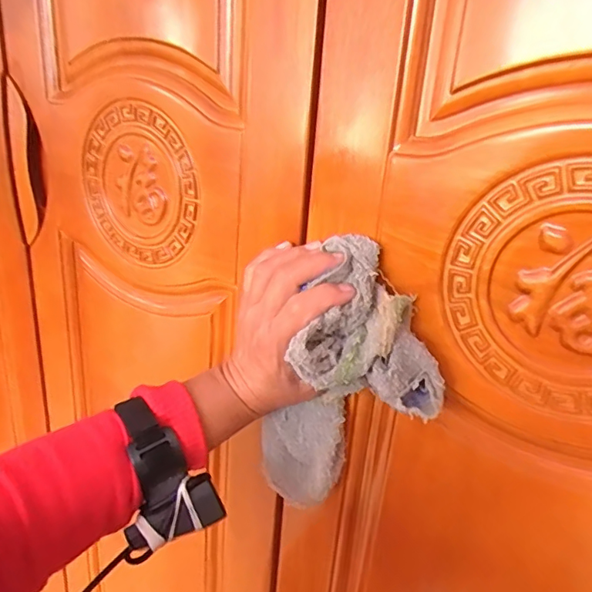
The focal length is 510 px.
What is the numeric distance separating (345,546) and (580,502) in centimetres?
21.8

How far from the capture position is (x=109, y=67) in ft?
1.633

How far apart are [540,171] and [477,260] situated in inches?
2.55

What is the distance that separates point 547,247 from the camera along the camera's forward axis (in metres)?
0.310

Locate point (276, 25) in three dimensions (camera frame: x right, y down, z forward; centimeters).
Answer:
(-1.4, -19.9, 37.7)

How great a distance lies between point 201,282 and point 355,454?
0.216 metres

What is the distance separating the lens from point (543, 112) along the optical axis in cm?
29.0

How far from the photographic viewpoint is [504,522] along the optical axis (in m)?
0.379

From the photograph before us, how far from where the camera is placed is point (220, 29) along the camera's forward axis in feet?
1.340

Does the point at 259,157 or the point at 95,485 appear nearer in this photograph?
the point at 95,485

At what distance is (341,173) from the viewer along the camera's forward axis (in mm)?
368

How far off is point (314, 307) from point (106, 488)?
181 mm

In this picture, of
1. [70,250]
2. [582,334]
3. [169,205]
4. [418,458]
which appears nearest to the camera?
[582,334]

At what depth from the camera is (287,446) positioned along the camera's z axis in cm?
43.6

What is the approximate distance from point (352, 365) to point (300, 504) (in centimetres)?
16.8

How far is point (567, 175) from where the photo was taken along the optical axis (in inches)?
11.39

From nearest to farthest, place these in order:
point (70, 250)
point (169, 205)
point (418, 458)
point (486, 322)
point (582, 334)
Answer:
point (582, 334) < point (486, 322) < point (418, 458) < point (169, 205) < point (70, 250)

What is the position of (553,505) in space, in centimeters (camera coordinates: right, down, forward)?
(17.7, 14.4, 35.4)

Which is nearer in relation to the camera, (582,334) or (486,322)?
(582,334)

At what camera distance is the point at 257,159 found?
412 millimetres

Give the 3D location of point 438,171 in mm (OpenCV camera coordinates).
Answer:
(93, -81, 333)

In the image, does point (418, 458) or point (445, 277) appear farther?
point (418, 458)

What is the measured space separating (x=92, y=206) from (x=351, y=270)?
0.327 metres
